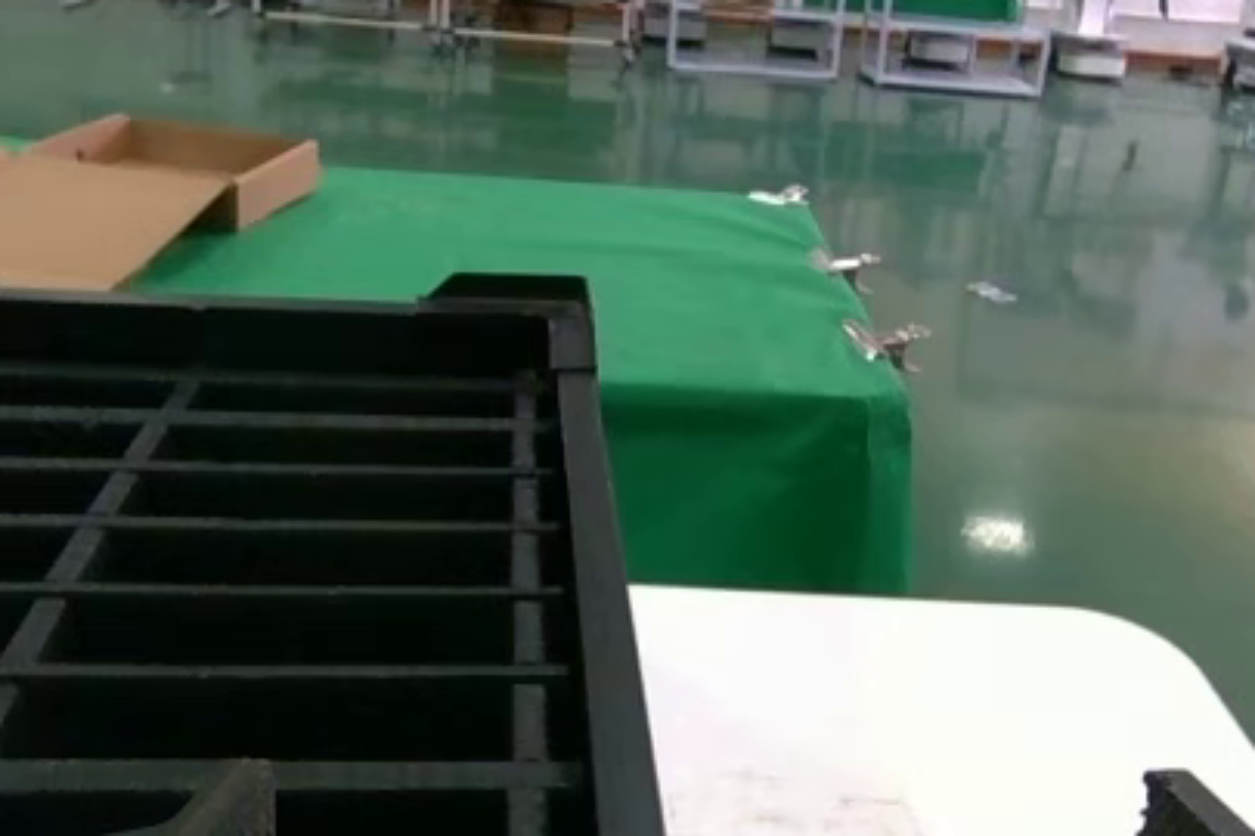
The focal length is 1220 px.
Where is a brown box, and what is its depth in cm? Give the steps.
Location: (258, 168)
Edges: (29, 151), (314, 191)
Size in the image = sqrt((314 - 29)^2 + (191 - 151)^2) = 288 px
Actual size ≈ 28.8 cm
Depth = focal length * actual size / size in the image = 1220 * 28.8 / 288 = 122.0 cm
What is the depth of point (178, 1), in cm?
687.6
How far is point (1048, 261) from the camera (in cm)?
375.7
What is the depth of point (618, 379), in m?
0.915
